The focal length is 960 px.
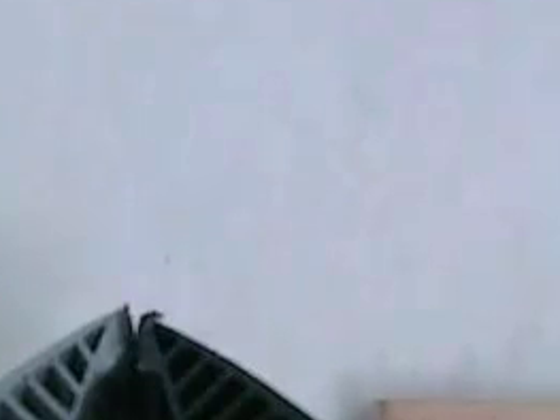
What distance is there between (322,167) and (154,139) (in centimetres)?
3.0

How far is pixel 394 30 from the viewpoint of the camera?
176mm

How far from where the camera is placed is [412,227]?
0.17 metres

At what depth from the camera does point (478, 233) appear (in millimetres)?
168

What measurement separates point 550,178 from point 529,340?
2.9cm

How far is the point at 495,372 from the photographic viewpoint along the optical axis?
163 millimetres

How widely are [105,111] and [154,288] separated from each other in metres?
0.03

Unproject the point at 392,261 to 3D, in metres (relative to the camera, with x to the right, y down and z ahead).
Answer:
(0.019, 0.009, 0.165)

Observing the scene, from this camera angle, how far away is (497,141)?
17.3cm

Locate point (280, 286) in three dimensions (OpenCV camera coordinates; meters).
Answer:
(0.000, 0.013, 0.162)

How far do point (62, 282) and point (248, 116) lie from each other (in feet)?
0.14

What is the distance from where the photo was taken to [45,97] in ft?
0.54

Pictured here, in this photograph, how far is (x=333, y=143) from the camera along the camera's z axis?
16.9 centimetres

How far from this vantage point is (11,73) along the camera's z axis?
165 mm

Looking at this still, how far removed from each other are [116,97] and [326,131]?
3.8cm

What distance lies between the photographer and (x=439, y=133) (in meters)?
0.17

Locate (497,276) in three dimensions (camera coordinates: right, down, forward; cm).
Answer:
(3.6, 1.1, 16.7)
